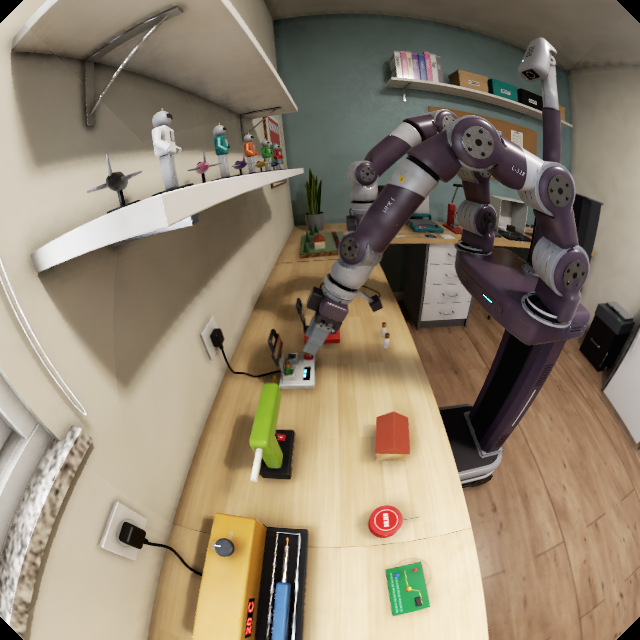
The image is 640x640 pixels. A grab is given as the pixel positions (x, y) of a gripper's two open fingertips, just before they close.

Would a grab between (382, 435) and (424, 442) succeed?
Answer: No

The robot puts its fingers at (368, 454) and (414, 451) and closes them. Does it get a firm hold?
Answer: Yes

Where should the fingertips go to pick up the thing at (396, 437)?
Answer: [[370, 436], [413, 437]]

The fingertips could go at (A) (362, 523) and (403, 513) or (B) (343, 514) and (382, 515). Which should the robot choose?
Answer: A

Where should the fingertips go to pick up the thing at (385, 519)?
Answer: [[365, 514], [403, 531]]

